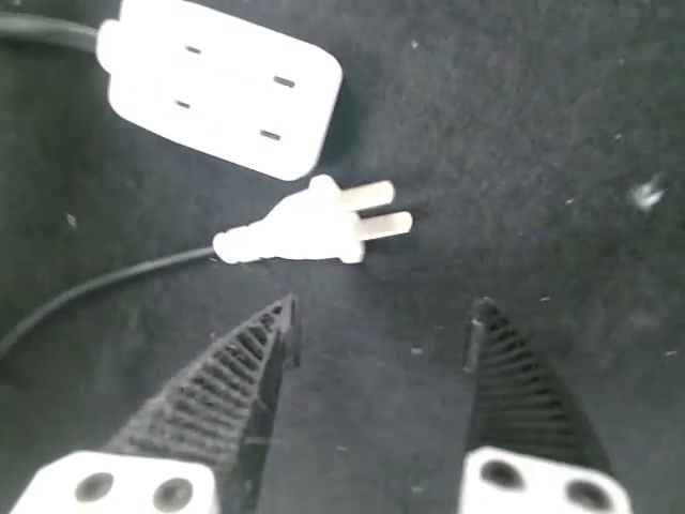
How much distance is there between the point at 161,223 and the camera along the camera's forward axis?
0.138m

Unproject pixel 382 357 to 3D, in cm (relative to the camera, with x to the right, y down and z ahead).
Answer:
(1.4, 3.2, 14.4)

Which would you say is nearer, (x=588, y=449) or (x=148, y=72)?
(x=588, y=449)

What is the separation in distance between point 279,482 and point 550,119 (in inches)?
5.35

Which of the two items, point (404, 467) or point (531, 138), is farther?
point (404, 467)

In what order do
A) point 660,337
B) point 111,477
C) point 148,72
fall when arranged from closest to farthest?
point 111,477, point 148,72, point 660,337

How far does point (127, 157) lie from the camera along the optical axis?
13.3 centimetres

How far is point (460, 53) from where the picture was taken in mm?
119

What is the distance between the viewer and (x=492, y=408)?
9.0 cm

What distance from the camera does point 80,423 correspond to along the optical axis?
15.9 cm

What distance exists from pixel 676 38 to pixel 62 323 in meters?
0.183

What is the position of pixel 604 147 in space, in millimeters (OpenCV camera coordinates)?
(67, -26, 123)

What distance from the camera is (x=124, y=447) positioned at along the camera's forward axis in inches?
3.24

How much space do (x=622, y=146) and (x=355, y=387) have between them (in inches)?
3.85

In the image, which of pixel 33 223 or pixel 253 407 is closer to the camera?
pixel 253 407

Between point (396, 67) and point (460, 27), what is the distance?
18 millimetres

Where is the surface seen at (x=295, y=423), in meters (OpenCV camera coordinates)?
(-0.013, 0.055, 0.153)

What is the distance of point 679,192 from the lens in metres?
0.124

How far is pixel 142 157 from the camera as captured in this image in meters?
0.133

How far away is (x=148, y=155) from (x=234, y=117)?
0.110 ft

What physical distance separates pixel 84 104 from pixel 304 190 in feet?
0.206

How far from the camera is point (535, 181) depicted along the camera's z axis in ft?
0.415

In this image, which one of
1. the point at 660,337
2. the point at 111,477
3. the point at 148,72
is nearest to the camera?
the point at 111,477
